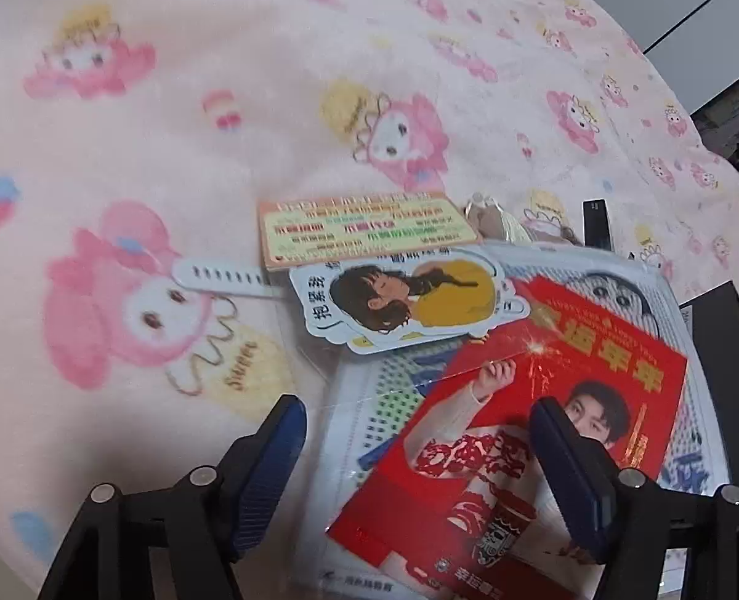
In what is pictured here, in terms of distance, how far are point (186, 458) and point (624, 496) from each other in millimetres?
115

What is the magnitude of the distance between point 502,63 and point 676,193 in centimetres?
50.5

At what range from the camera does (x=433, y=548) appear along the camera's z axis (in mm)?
91

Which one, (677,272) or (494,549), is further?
(677,272)

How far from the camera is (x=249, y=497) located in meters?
0.073

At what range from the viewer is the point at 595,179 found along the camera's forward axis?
1.117ft

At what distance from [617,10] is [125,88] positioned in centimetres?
191.0

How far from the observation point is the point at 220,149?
0.543 ft

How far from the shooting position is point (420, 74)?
9.50 inches

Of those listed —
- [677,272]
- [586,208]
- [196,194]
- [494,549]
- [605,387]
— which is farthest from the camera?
[677,272]

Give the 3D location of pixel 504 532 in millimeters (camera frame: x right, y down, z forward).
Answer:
(38, 69, 91)

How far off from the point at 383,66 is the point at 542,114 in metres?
0.202

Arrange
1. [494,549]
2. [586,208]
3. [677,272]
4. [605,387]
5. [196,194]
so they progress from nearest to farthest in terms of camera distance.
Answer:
[494,549], [605,387], [196,194], [586,208], [677,272]

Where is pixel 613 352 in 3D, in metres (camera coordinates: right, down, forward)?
(0.094, 0.020, 0.124)

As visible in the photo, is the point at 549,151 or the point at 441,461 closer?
the point at 441,461

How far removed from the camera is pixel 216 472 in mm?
75

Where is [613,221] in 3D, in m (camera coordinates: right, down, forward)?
(0.251, -0.084, 0.329)

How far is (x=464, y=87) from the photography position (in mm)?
264

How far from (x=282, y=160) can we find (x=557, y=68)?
406 millimetres

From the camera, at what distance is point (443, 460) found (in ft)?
0.348

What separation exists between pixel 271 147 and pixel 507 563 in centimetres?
20.4

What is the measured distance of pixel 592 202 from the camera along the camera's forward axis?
240mm

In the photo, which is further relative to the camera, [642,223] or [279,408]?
[642,223]
